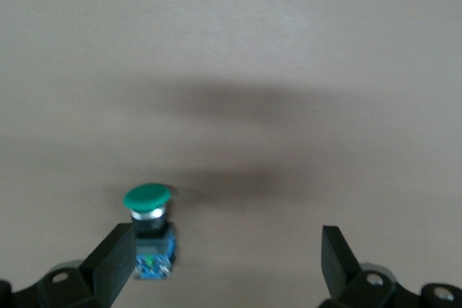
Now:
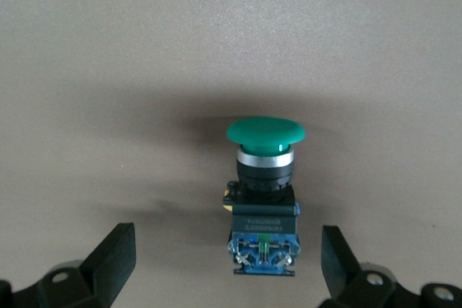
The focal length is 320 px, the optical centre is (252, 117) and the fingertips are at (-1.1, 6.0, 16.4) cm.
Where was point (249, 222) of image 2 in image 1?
[139, 250]
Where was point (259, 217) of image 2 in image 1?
[144, 247]
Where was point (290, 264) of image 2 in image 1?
[169, 272]
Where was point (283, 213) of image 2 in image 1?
[158, 243]
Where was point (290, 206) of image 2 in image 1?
[161, 238]
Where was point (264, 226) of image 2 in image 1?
[147, 252]
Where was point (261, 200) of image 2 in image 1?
[148, 235]
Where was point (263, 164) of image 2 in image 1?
[144, 217]
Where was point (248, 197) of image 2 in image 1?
[140, 234]
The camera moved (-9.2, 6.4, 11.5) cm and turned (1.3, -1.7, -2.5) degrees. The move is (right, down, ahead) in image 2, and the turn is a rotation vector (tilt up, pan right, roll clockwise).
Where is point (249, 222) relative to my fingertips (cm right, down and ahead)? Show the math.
Match in image 1: (139, 250)
Lens distortion: small
With the camera's turn undone = (139, 250) rotated by (-1.3, 1.7, 2.5) degrees = (143, 252)
Parallax in x = 143 − 249 = -106 px
Pixels from centre = 143 − 252 = -109 px
Depth = (focal length × move right − pixels from centre × move ahead) ÷ parallax = (320 × (-9.2) − (-109) × 11.5) ÷ (-106) = (-2944 − (-1253.5)) ÷ (-106) = -1690.5 ÷ (-106) = 15.9 cm
Right of the camera = (x − centre x) × depth ÷ focal length = (249 − 252) × 15.9 ÷ 320 = -0.1 cm
Down from the camera = (y − centre y) × depth ÷ focal length = (222 − 117) × 15.9 ÷ 320 = 5.2 cm
Offset = (right, down, depth) − fingertips = (-0.1, 5.2, 15.9) − (-1.1, 6.0, 16.4) = (1.0, -0.8, -0.5) cm
Between the fingers? yes
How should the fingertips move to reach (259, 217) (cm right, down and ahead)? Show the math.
Match in image 1: (144, 247)
Lens distortion: small
With the camera's turn undone = (144, 247) rotated by (-1.3, 1.7, 2.5) degrees = (148, 250)
Parallax in x = 148 − 259 = -111 px
Pixels from centre = 148 − 252 = -104 px
Depth = (focal length × move right − pixels from centre × move ahead) ÷ parallax = (320 × (-9.2) − (-104) × 11.5) ÷ (-111) = (-2944 − (-1196)) ÷ (-111) = -1748 ÷ (-111) = 15.7 cm
Right of the camera = (x − centre x) × depth ÷ focal length = (259 − 252) × 15.7 ÷ 320 = 0.3 cm
Down from the camera = (y − centre y) × depth ÷ focal length = (217 − 117) × 15.7 ÷ 320 = 4.9 cm
Offset = (right, down, depth) − fingertips = (0.3, 4.9, 15.7) − (-1.1, 6.0, 16.4) = (1.4, -1.1, -0.7) cm
Between the fingers? maybe
